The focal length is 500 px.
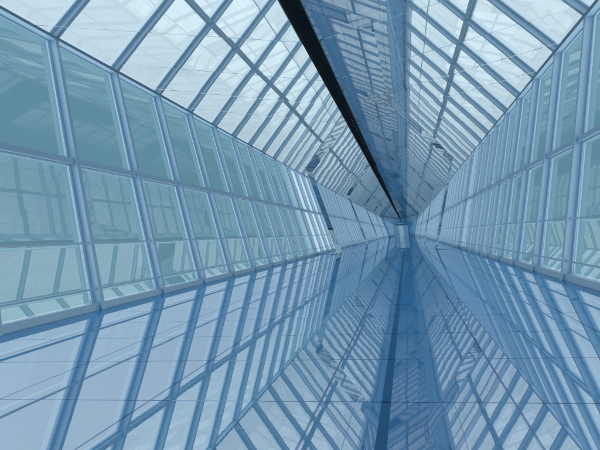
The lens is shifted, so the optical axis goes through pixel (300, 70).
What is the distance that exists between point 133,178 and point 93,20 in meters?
3.70

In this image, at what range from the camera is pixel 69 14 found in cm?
755

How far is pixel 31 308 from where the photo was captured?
38.4 metres

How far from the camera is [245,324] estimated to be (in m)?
5.35

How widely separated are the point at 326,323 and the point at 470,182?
66.5 ft

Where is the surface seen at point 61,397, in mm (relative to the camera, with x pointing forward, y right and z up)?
(3041, -1464, -2006)

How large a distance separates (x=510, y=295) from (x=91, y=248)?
6.03m

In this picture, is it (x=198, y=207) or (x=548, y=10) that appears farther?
(x=198, y=207)

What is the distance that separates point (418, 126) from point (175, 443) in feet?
44.4

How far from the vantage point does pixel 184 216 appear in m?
11.5

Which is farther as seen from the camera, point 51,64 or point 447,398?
point 51,64

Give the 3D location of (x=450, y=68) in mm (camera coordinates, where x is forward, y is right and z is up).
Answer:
(10221, 3097, 32)

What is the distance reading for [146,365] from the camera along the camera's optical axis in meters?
3.75

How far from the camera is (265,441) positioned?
2220 mm

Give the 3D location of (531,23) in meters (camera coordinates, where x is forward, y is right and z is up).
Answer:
(8.79, 4.11, 0.84)

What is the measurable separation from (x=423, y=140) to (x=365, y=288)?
10.3 m

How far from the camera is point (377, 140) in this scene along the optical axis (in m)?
15.6

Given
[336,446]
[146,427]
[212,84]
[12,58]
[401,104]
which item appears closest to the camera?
[336,446]

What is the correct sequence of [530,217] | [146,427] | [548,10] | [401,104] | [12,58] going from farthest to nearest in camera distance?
[12,58] → [530,217] → [401,104] → [548,10] → [146,427]

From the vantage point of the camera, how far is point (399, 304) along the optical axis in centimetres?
623

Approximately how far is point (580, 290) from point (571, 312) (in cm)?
191

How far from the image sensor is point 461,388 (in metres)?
2.82

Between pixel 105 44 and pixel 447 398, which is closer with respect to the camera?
pixel 447 398
